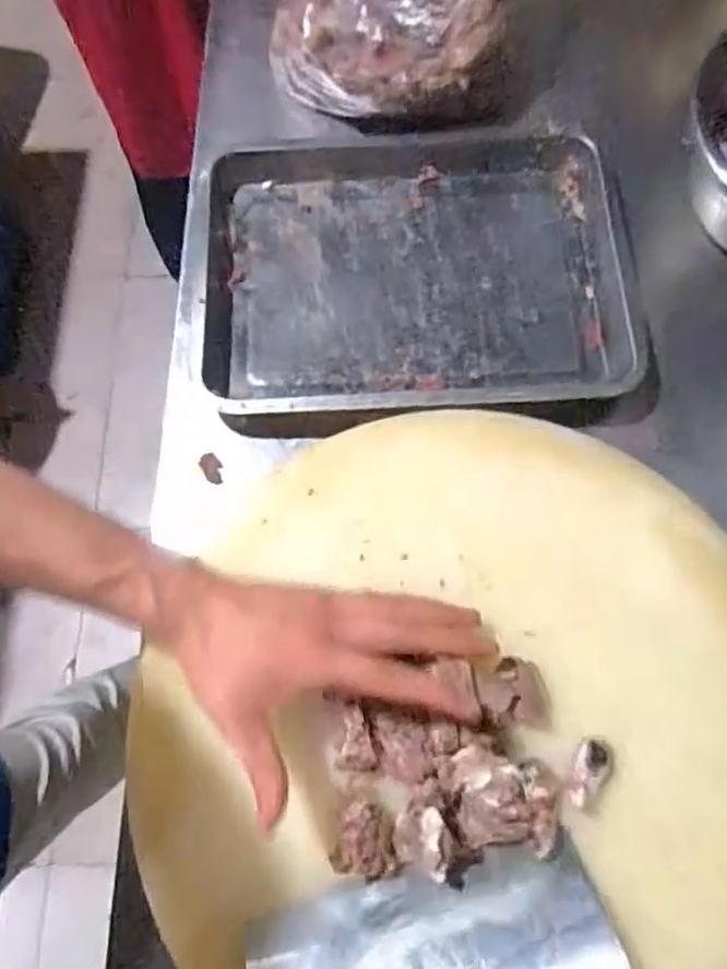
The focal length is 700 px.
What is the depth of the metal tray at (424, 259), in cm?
65.3
